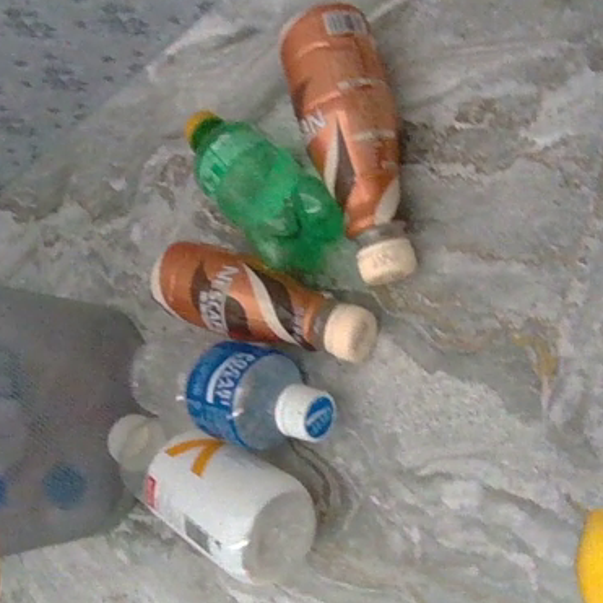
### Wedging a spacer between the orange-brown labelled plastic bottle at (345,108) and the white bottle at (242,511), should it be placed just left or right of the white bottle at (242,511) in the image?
Right

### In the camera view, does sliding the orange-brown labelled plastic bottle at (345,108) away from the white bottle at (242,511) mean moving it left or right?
Right

